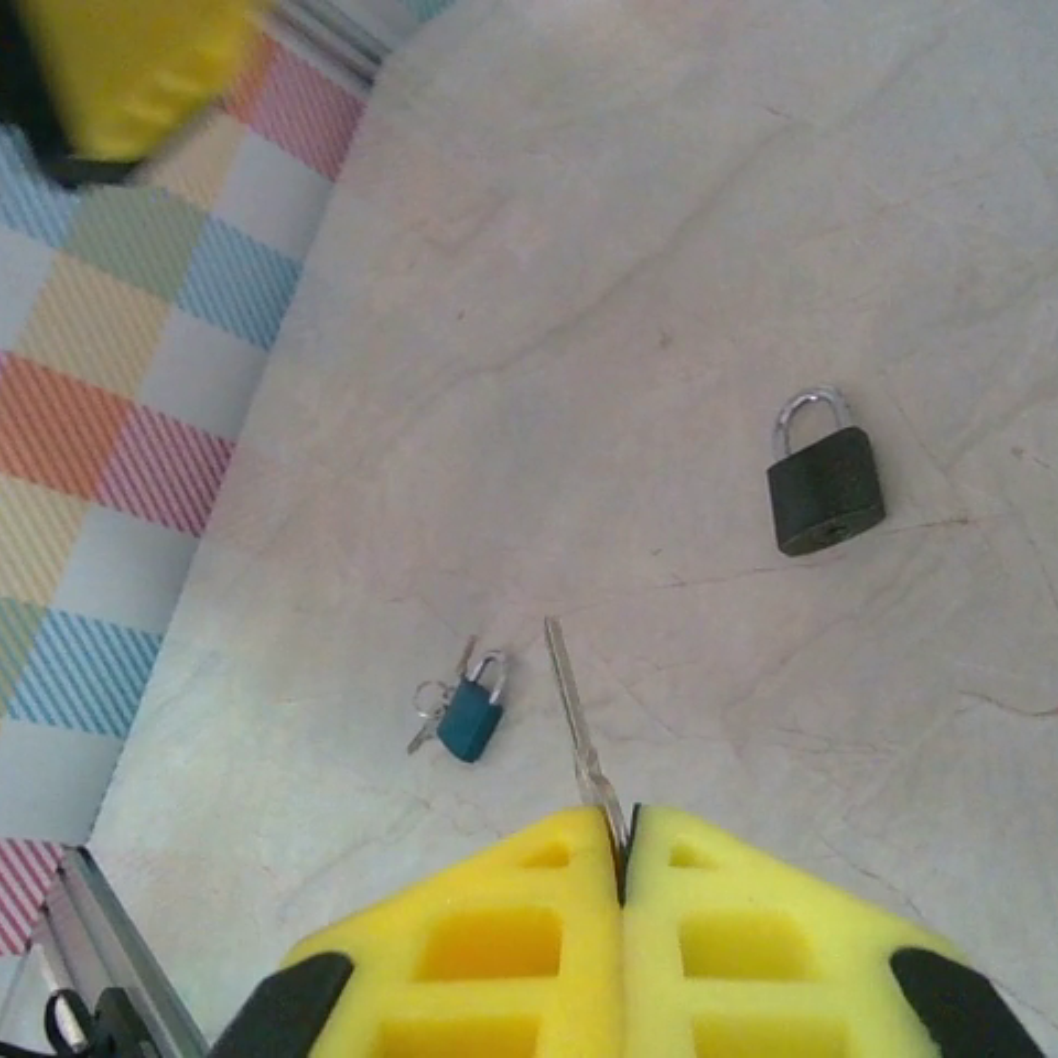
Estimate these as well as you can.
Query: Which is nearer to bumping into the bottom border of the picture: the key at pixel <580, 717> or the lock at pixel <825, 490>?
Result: the key
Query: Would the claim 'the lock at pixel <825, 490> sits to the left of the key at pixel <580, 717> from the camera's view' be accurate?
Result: no
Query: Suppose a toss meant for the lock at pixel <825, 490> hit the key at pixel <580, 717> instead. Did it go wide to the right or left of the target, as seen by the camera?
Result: left
